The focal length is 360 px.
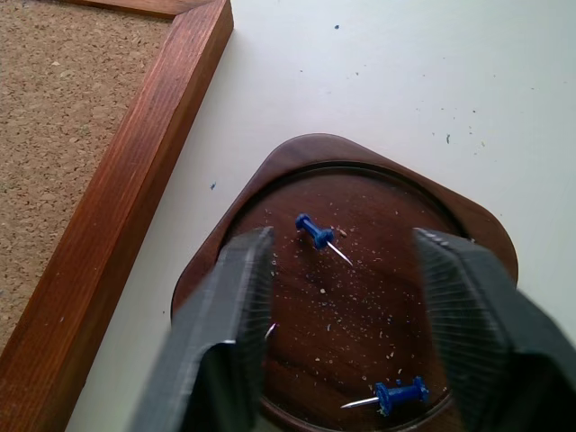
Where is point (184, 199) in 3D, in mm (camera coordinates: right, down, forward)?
(-38, -6, 136)

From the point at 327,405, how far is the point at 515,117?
13.6 cm

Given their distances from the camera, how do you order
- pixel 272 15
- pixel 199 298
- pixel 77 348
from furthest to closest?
1. pixel 272 15
2. pixel 77 348
3. pixel 199 298

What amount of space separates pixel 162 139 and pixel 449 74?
12.7cm

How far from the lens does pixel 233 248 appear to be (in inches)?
3.71

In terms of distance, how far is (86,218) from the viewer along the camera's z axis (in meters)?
0.115

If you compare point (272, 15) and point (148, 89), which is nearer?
point (148, 89)

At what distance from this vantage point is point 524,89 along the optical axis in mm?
152

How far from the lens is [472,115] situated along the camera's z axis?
0.486ft

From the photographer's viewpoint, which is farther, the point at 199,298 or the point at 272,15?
the point at 272,15

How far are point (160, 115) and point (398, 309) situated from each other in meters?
0.108

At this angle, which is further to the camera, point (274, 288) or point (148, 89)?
point (148, 89)

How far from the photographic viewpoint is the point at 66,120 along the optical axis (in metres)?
0.133

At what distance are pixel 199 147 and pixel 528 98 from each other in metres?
0.142

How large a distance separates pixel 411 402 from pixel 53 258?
117 millimetres

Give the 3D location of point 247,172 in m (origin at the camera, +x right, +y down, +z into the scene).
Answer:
(-0.014, -0.017, 0.141)

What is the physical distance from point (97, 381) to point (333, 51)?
0.162 meters

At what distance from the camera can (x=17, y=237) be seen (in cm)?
11.3

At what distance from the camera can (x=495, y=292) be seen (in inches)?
2.65

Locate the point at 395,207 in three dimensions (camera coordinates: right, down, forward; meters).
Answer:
(0.040, -0.003, 0.124)

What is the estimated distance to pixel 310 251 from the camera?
11.9cm

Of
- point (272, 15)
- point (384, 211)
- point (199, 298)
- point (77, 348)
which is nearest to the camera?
point (199, 298)

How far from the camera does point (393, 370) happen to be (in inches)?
4.11
